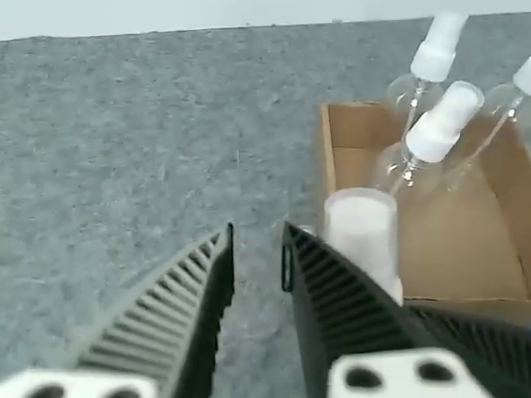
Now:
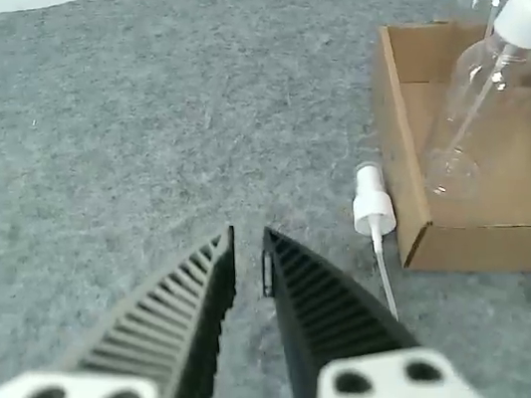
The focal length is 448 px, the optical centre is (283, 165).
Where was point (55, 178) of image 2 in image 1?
[14, 224]
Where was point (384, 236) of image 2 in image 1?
hidden
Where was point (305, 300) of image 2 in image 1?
on the gripper
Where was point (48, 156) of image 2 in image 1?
[7, 201]
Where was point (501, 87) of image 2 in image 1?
[410, 183]
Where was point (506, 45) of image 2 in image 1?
[413, 156]
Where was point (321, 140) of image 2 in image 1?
[265, 199]
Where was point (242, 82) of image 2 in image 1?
[197, 135]
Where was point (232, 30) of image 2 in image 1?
[190, 81]
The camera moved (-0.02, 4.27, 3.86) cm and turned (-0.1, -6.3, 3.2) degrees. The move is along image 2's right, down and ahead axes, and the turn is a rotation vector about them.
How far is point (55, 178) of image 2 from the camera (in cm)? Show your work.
In image 1: (14, 224)
Lens distortion: small
Corrected for the turn = (14, 224) rotated by (0.1, 6.3, -3.2) degrees = (81, 233)
Parallax in y = 233 - 178 = 55 px
Pixels from centre = 233 - 165 = 68 px
Depth = (focal length × move down - pixels from centre × move ahead) / parallax = (448 × 4.27 - 68 × 3.86) / 55 = (1912.96 - 262.48) / 55 = 1650.48 / 55 = 30.0 cm
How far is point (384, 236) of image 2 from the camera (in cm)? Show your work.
In image 1: hidden, so can't triangulate
Depth by eye ≈ 26.3 cm
